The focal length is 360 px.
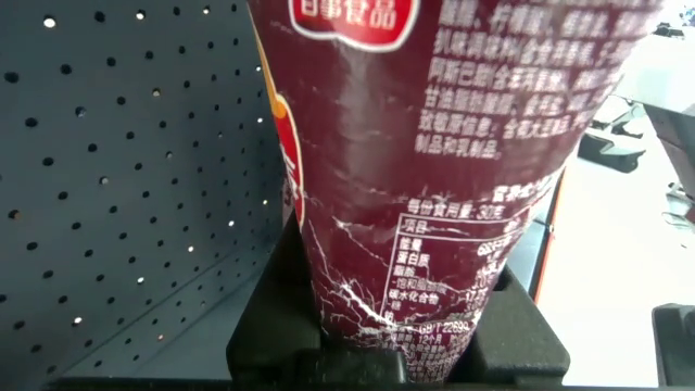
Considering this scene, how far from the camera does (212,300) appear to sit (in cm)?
36.9

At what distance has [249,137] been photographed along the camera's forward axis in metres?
0.344

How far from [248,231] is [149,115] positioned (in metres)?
0.172

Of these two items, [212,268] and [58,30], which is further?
[212,268]

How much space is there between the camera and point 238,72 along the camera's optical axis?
310 millimetres

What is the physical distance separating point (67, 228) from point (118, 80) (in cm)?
9.9

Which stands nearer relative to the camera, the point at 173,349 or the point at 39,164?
the point at 39,164

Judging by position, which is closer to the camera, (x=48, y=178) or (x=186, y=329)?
(x=48, y=178)

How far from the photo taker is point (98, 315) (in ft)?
0.854

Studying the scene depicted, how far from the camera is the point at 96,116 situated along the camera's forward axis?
21.7cm

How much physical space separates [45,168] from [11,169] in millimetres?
15

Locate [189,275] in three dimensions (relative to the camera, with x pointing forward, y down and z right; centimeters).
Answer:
(33.1, 7.0, -14.9)

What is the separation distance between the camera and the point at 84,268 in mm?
240

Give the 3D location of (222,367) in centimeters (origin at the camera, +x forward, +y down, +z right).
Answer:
(32.0, 15.2, -11.5)

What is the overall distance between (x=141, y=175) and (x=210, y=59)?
0.104m

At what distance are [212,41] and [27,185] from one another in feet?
0.518

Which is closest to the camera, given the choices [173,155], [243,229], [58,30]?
[58,30]

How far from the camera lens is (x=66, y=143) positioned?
20.7 cm

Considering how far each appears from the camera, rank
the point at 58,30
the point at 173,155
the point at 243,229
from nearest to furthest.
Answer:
the point at 58,30
the point at 173,155
the point at 243,229

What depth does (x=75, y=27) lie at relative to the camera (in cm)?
19.2

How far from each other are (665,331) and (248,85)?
1.612 feet

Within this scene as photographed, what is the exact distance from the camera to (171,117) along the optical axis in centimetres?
26.4

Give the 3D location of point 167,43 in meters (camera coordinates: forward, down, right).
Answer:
(0.243, -0.108, -0.125)
